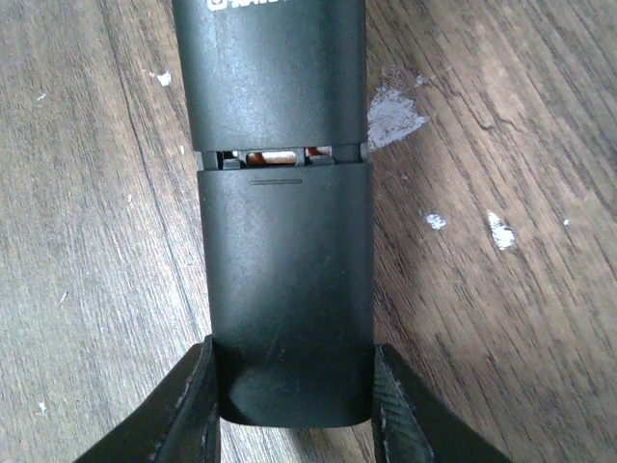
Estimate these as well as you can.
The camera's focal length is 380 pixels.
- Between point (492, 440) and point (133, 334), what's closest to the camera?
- point (492, 440)
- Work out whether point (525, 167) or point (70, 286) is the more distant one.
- point (70, 286)
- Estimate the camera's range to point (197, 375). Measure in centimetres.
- 7.8 cm
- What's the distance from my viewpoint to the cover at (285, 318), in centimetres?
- 8.4 cm
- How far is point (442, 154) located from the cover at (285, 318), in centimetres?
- 6.2 cm
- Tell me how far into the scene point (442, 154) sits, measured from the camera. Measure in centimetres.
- 10.4 cm
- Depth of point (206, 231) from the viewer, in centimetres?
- 8.8 cm
